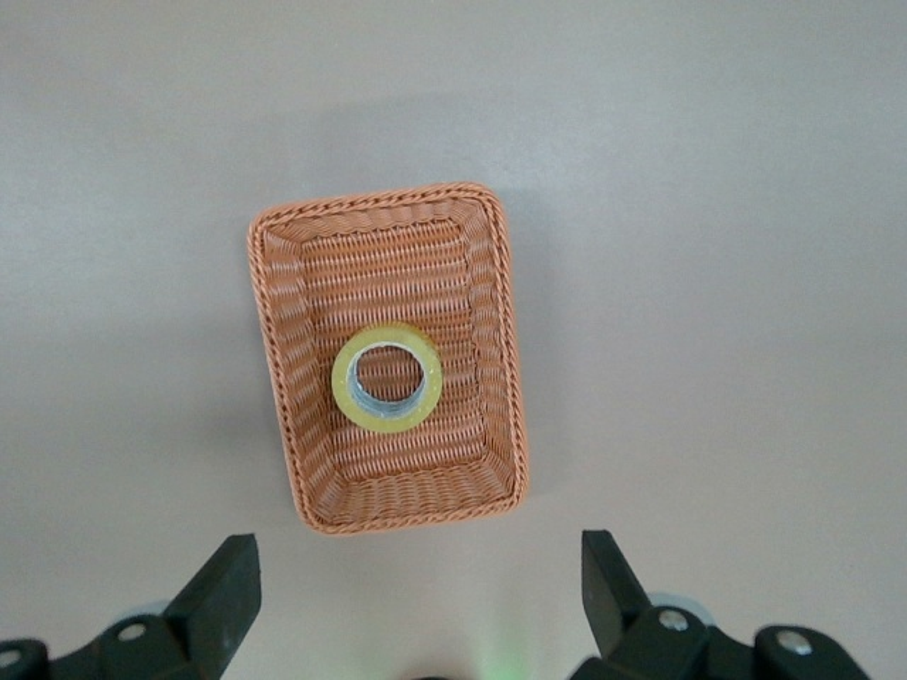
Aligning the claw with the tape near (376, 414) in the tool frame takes 69 millimetres to the left and 61 millimetres down.
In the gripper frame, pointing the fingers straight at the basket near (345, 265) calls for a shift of 102 millimetres to the left and 91 millimetres up.
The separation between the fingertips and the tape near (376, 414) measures 410 millimetres.
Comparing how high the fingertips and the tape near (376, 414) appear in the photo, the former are lower.
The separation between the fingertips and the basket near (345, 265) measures 443 millimetres.
